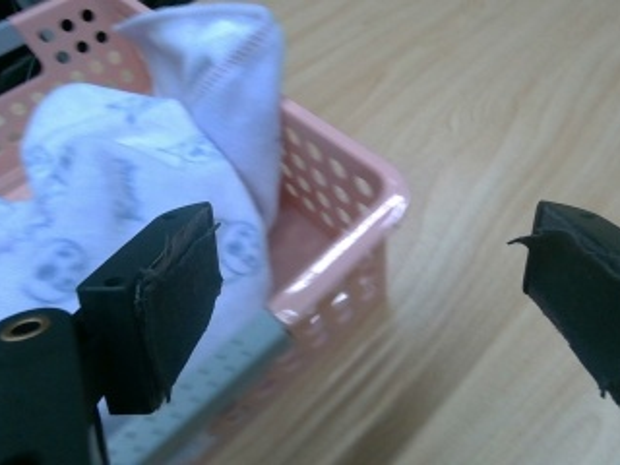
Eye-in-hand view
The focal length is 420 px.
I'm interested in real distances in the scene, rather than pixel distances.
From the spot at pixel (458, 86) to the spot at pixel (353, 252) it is 21.1 cm.
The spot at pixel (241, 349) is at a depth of 12.6 cm.
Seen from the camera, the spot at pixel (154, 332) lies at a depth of 7.5 cm.
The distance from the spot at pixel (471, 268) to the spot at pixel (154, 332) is 17.5 cm.
